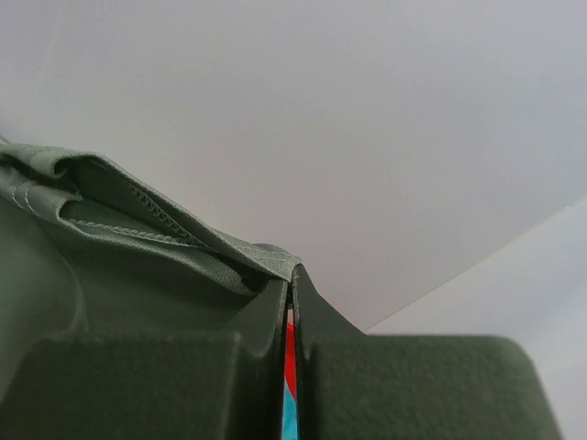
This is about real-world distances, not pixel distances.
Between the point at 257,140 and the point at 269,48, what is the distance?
5.81 inches

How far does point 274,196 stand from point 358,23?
12.24 inches

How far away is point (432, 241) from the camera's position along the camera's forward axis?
2.105 ft

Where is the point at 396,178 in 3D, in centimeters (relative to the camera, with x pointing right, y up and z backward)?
(17.2, 7.6, -60.1)

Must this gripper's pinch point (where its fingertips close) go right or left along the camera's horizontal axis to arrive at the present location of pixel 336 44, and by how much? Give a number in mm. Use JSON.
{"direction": "right", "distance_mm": 63}

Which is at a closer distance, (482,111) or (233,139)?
(482,111)

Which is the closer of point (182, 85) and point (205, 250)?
point (205, 250)

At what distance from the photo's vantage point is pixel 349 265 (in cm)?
70.8

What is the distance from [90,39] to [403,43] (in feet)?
1.665

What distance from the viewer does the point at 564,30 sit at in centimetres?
46.7

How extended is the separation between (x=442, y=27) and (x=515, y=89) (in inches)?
5.40

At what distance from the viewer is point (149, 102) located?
2.067ft

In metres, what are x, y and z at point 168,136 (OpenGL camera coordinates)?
(-0.229, 0.160, -0.654)

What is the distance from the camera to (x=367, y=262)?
2.283 feet

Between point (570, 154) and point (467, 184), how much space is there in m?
0.145

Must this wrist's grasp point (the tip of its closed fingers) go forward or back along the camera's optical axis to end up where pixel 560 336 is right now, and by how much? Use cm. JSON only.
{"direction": "forward", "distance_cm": 29.5}

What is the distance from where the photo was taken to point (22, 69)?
654mm

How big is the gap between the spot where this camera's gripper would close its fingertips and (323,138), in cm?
47.6

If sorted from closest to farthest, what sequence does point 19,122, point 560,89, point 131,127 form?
point 560,89 < point 131,127 < point 19,122

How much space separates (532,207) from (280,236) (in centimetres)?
43.6

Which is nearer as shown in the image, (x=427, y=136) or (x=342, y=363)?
(x=342, y=363)

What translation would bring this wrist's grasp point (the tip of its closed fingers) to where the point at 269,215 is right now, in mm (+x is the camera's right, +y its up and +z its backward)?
(-46, 35, -543)

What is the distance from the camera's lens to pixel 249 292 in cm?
14.2

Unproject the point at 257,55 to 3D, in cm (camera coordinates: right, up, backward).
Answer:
(-5.6, 26.1, -55.4)

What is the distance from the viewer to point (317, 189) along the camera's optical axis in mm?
642

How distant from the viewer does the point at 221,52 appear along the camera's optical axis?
0.562 meters

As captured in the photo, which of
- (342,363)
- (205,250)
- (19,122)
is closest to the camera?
(342,363)
